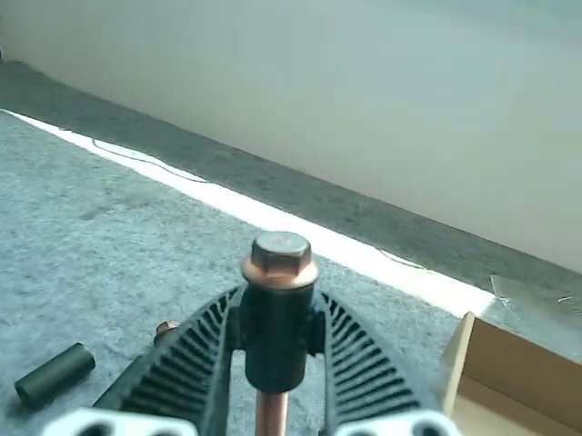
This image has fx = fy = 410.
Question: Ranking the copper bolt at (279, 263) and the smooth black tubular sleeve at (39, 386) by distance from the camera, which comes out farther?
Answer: the smooth black tubular sleeve

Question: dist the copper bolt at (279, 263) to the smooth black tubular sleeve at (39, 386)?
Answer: 0.179 m

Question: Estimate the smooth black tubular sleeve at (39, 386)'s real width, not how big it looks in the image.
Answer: 0.016 m

